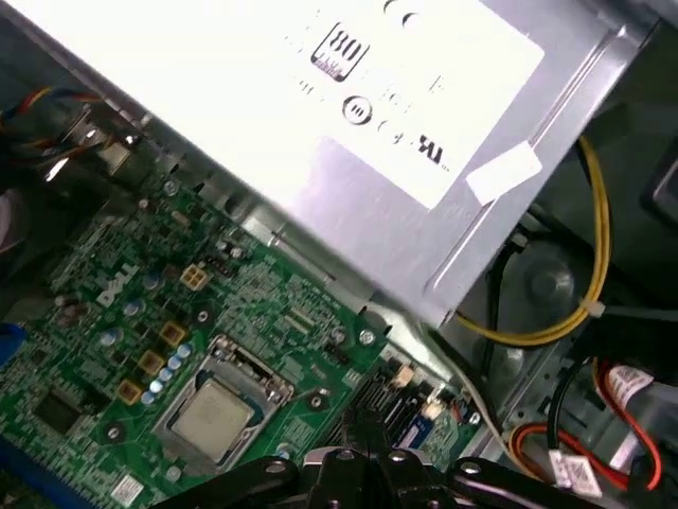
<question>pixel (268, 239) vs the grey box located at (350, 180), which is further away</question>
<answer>pixel (268, 239)</answer>
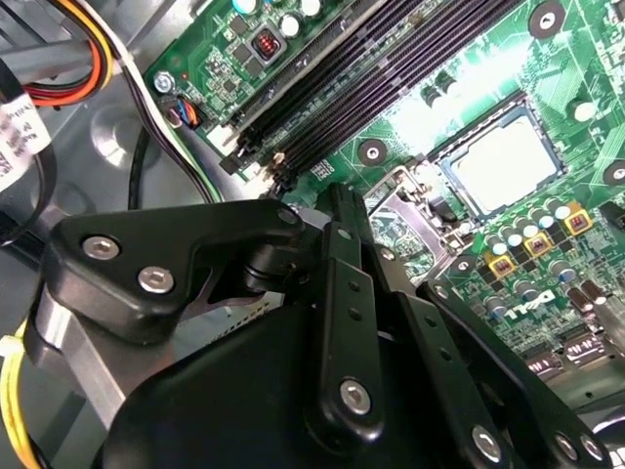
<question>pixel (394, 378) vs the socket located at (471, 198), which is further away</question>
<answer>the socket located at (471, 198)</answer>
